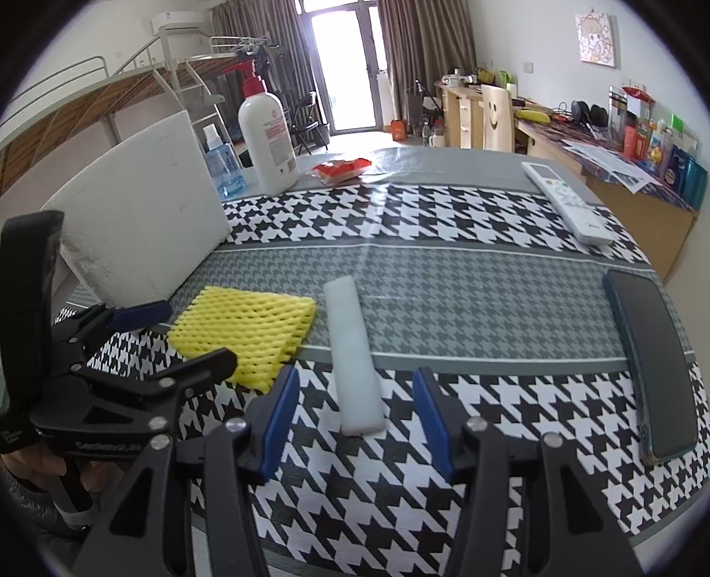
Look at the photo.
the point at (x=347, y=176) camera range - 32.0 cm.
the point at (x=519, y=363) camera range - 13.9 cm.
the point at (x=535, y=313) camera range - 16.0 cm.
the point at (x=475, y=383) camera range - 13.7 cm.
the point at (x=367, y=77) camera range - 272.8 cm.
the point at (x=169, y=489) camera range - 4.6 cm.
